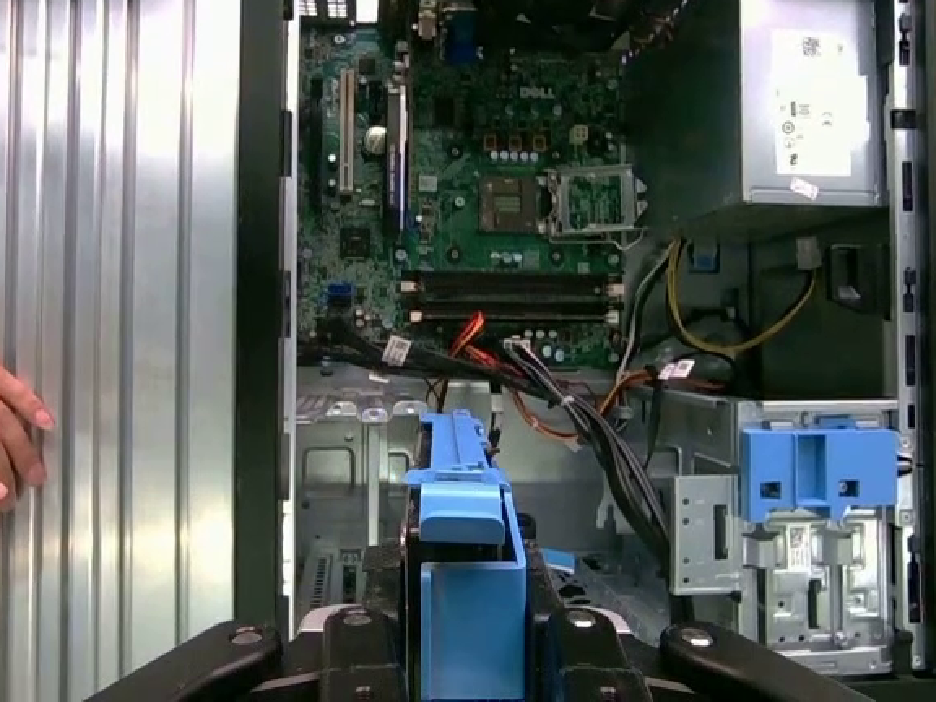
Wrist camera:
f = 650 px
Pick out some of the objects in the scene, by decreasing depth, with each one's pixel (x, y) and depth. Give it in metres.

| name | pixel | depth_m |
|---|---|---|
| green motherboard | [434, 194] | 0.465 |
| blue drive bracket | [832, 467] | 0.326 |
| blue drive bracket | [472, 615] | 0.127 |

